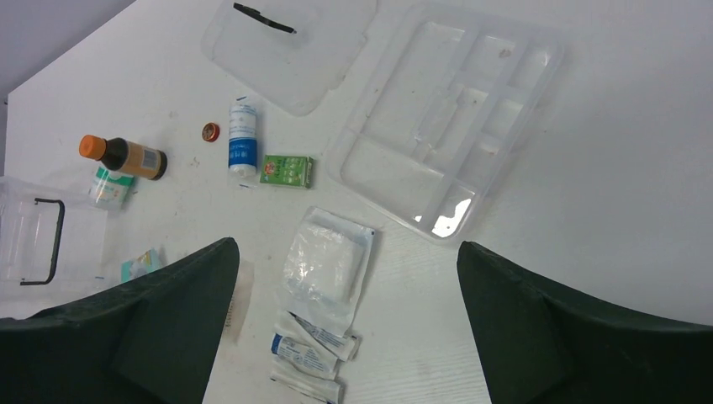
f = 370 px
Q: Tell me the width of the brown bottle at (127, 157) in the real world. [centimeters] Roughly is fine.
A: I'd put it at 4 cm.
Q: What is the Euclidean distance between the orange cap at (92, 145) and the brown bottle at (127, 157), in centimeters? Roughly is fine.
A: ~4 cm
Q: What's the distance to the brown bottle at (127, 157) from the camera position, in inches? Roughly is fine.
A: It's roughly 19 in from the lens.
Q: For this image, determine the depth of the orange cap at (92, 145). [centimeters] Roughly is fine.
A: Around 44 cm.
